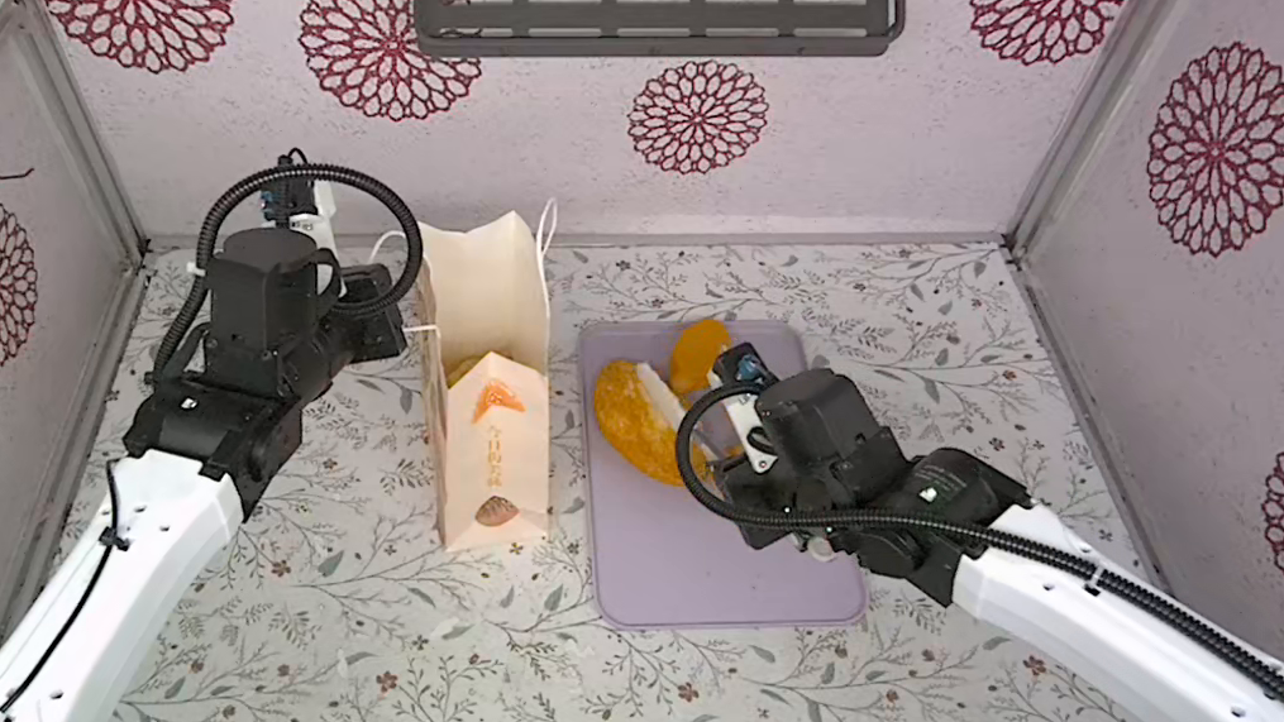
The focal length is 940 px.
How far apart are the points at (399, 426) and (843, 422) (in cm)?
58.2
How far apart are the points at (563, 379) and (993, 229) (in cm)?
65.0
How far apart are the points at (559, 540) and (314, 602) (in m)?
0.25
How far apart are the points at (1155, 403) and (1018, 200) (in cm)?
33.3
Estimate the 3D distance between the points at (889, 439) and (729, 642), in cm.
37.3
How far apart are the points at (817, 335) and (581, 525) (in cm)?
39.3
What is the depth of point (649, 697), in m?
0.87
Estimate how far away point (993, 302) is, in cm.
117.5
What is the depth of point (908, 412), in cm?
107.5
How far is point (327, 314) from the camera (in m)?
0.65
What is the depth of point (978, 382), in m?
1.10
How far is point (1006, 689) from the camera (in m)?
0.87
